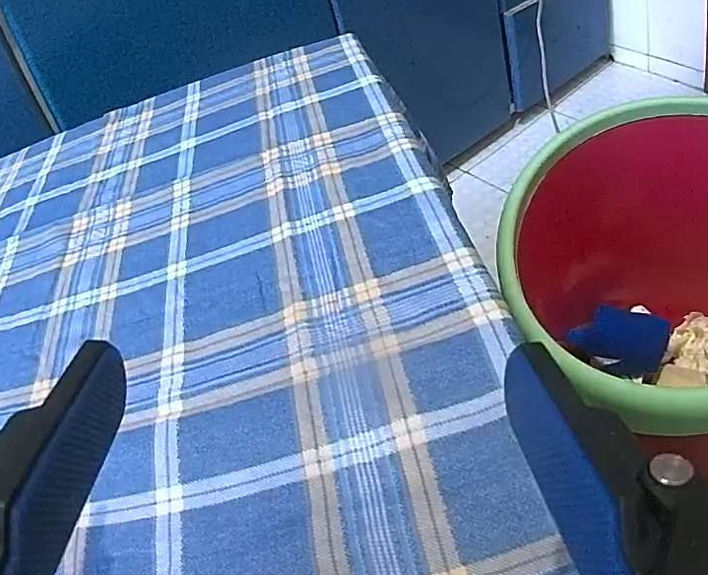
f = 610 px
Which is the closer of the two, the red bin at (701,219) or the trash at (679,347)? Reply in plain English.
The red bin, it seems.

What's the camera depth reading for the spot at pixel (620,318)? [centimetres] Reply in plain English.
Around 46.2cm.

Compare the spot at pixel (418,37) with the spot at pixel (157,280): which one is closer to the camera? Reply in plain English.
The spot at pixel (157,280) sits closer.

From where the camera sits, does the spot at pixel (376,53) lie nearer than the spot at pixel (232,61)? True or false?
False

Please tell me the depth of the spot at pixel (702,7) as seen from the camera. [centimetres] Reply in plain English.
109.6cm.

Report the depth value at the spot at pixel (89,163). [centimetres] Reply in plain English.
The depth is 48.7cm.

